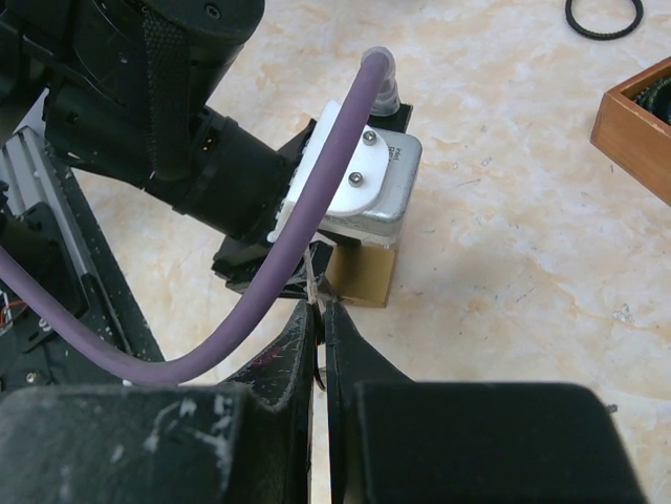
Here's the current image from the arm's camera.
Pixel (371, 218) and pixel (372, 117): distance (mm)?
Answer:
45 mm
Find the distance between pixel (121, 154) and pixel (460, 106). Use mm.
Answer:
306 mm
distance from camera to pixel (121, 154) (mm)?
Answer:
184 mm
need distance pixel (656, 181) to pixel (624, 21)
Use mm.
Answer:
194 mm
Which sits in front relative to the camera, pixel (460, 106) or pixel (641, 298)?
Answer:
Pixel (641, 298)
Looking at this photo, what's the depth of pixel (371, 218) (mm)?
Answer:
158 mm
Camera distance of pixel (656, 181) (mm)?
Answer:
280 mm
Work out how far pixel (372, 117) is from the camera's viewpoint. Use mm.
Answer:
170 mm
